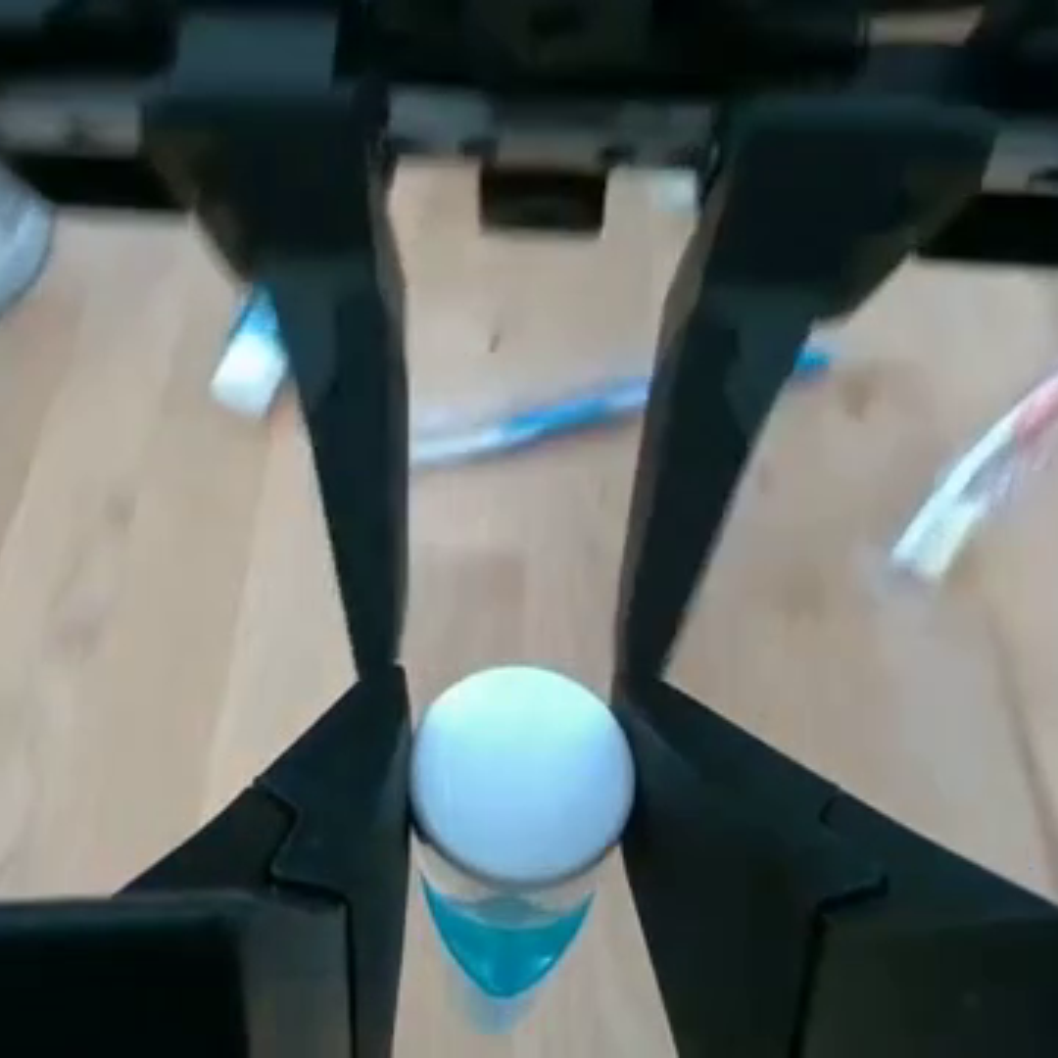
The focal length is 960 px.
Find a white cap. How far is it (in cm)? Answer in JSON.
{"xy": [518, 753], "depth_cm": 9.0}
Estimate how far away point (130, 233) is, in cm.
42.0
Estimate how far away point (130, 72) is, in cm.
13.0
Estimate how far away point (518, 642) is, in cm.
29.6
